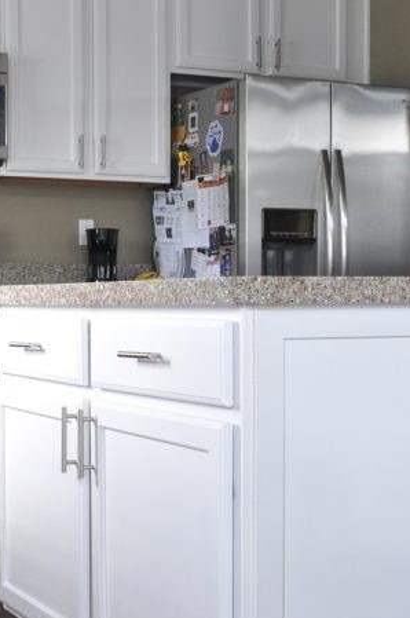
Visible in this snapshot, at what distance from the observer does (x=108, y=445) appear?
2.41 m

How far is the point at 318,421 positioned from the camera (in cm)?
200

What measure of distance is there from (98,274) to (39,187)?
0.43 metres

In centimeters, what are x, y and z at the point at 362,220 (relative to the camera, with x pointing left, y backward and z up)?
(-60, -490, 33)

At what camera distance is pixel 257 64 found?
17.3 ft

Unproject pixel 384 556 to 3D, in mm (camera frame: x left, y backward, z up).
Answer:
(-297, -2064, -409)

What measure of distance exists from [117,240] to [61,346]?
2.61 metres

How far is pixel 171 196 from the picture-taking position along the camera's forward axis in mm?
5151

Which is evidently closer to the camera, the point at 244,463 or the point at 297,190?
the point at 244,463

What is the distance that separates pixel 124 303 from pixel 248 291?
47 centimetres

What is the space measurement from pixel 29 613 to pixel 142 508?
0.72 m

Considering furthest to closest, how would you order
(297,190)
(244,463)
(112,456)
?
(297,190) → (112,456) → (244,463)

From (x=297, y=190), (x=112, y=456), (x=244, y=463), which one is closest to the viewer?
(x=244, y=463)

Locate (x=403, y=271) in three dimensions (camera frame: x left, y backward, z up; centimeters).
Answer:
(-77, -496, 14)

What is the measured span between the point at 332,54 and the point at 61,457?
10.8ft

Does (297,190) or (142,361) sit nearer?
(142,361)

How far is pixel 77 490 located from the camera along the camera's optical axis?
254 cm

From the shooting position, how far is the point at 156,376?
7.26ft

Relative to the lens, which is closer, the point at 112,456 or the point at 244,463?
the point at 244,463

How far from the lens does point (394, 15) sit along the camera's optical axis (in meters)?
5.38

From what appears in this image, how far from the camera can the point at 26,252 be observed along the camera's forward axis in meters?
5.12

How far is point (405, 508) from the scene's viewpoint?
2.09 meters

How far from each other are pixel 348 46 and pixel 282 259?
4.02ft
